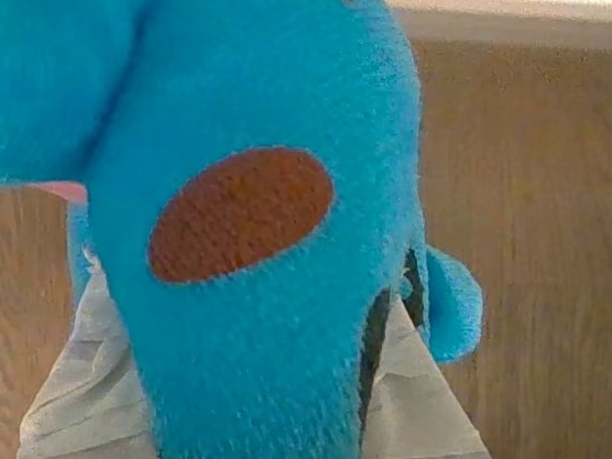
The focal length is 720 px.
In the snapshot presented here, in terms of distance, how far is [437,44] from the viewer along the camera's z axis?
0.73 m

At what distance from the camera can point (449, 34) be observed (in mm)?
723

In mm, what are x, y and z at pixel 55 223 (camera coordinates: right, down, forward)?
(-228, -5, 622)

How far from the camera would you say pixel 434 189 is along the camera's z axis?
700 millimetres

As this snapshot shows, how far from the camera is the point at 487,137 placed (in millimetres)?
721

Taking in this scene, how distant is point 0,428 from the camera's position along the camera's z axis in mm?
582

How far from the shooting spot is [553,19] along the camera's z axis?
70.6 centimetres

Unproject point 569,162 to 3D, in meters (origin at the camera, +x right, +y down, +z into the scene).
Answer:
(0.241, -0.062, 0.735)

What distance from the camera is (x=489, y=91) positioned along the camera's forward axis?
0.73 meters

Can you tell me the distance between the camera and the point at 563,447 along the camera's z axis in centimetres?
68.9

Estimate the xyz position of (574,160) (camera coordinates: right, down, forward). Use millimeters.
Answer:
(245, -64, 736)

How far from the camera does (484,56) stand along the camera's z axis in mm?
734
